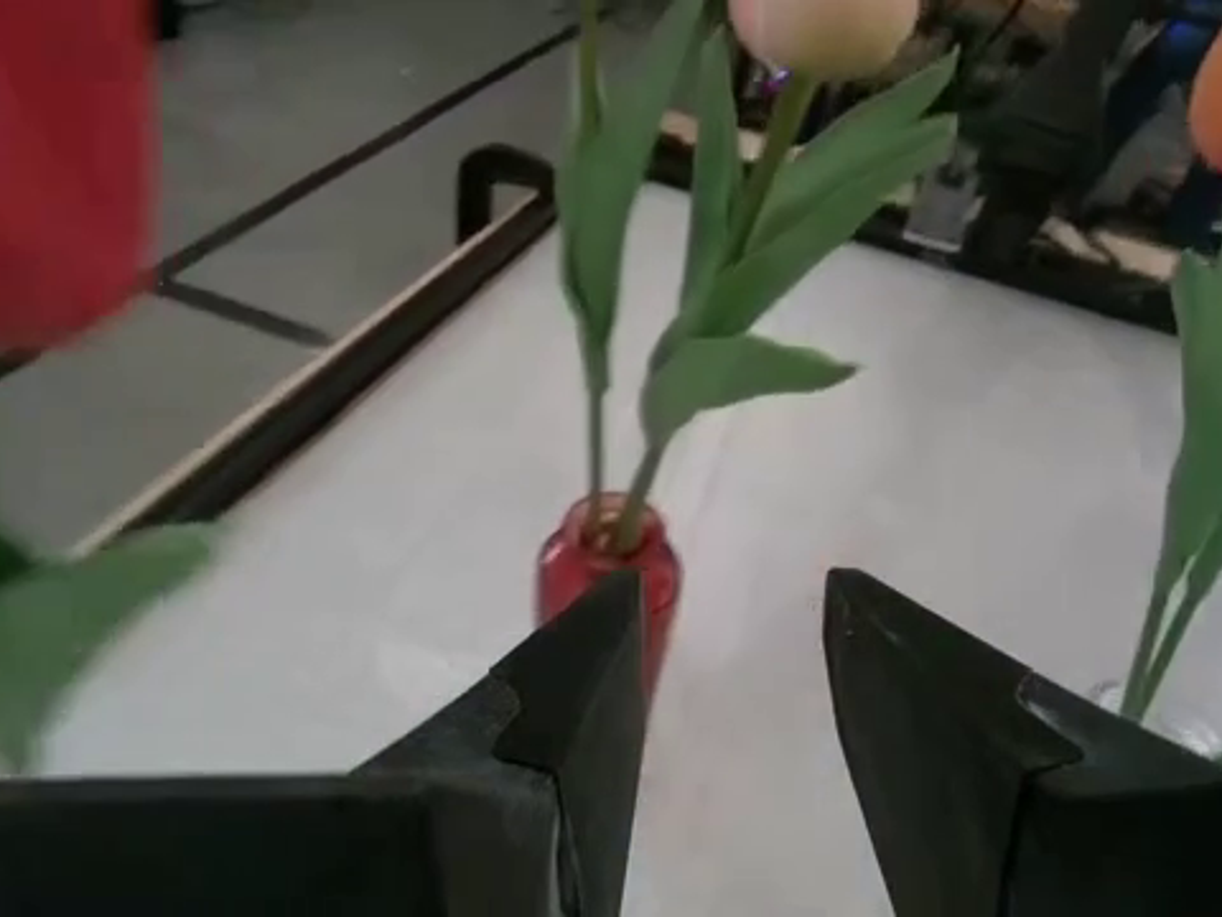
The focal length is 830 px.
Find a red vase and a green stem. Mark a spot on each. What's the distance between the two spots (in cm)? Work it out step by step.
Red vase: pixel (576, 559), depth ≈ 27.4 cm
Green stem: pixel (780, 149), depth ≈ 17.5 cm
Gap in the image plane ≈ 11.2 cm
Depth gap = 27.4 − 17.5 = 9.9 cm
Distance = √(gap in the image plane² + depth gap²) = √(11.2² + 9.9²) = 14.9 cm
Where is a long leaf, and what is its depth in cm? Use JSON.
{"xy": [757, 281], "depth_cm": 19.3}
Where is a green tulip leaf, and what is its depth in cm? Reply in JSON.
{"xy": [721, 370], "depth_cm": 20.3}
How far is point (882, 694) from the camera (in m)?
0.084
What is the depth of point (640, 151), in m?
0.231
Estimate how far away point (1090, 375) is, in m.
0.639
